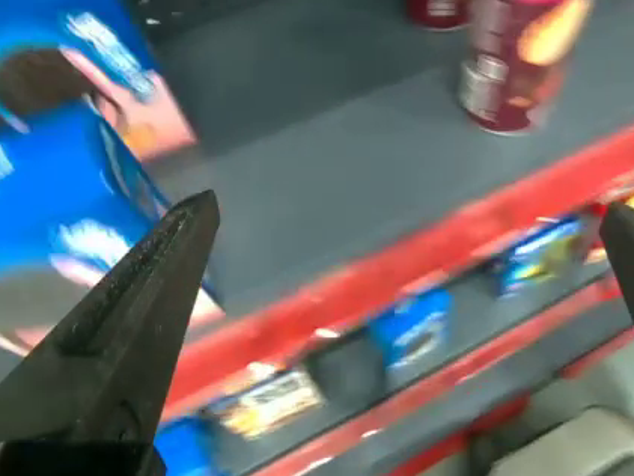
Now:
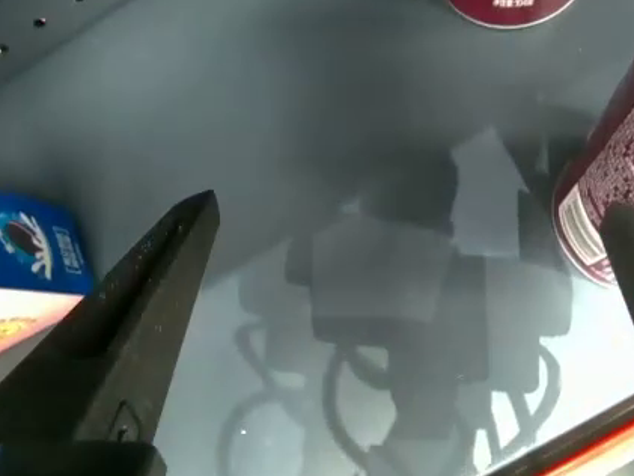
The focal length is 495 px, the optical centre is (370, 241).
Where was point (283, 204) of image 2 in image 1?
[318, 93]
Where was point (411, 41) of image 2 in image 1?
[391, 31]
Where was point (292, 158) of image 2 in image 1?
[324, 75]
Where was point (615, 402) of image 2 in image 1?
[496, 179]
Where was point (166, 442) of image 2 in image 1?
[237, 200]
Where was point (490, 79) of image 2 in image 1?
[431, 48]
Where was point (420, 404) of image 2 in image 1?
[392, 179]
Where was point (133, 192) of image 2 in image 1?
[227, 86]
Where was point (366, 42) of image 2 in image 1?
[367, 30]
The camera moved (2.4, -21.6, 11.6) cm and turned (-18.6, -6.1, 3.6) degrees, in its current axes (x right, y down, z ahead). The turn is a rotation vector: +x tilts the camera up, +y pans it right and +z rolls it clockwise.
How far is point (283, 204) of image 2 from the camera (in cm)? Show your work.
Match in image 1: (318, 93)
Lens distortion: small
Corrected for the turn = (318, 93) rotated by (18.6, 6.1, -3.6) degrees = (351, -104)
Disparity in y = -104 - 204 = -308 px
Pixels from centre = -104 - 241 = -345 px
Depth = (focal length * move down - pixels from centre * move ahead) / disparity = (495 * (-21.6) - (-345) * 11.6) / (-308) = (-10692 - (-4002)) / (-308) = -6690 / (-308) = 21.7 cm
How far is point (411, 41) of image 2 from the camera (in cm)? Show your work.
Match in image 1: (391, 31)
Lens distortion: small
Corrected for the turn = (391, 31) rotated by (18.6, 6.1, -3.6) degrees = (433, -205)
Disparity in y = -205 - 41 = -246 px
Pixels from centre = -205 - 241 = -446 px
Depth = (focal length * move down - pixels from centre * move ahead) / disparity = (495 * (-21.6) - (-446) * 11.6) / (-246) = (-10692 - (-5173.6)) / (-246) = -5518.4 / (-246) = 22.4 cm
